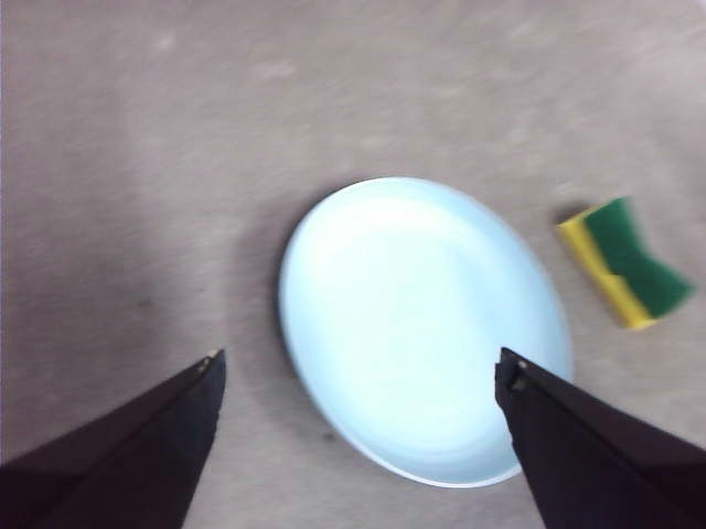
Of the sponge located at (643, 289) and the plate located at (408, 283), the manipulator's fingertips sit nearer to the plate.
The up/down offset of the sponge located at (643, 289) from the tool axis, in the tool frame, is 8.7 cm down.
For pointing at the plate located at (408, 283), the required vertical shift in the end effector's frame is down.
